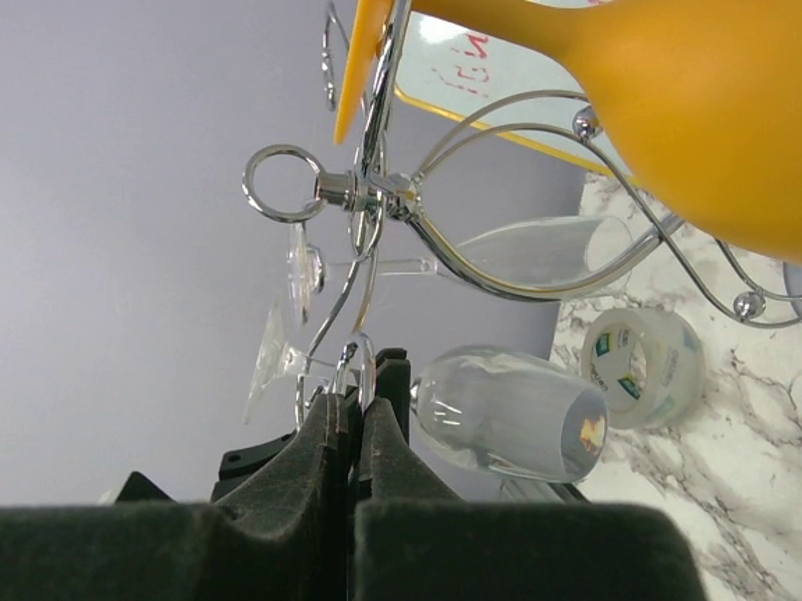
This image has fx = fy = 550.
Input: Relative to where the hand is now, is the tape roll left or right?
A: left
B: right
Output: B
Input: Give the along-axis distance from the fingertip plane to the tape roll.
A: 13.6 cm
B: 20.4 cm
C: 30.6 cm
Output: B
